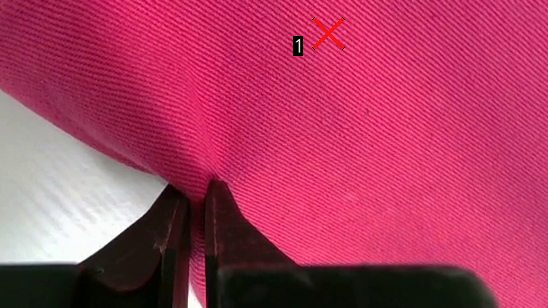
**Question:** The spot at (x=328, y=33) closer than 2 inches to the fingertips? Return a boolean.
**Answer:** False

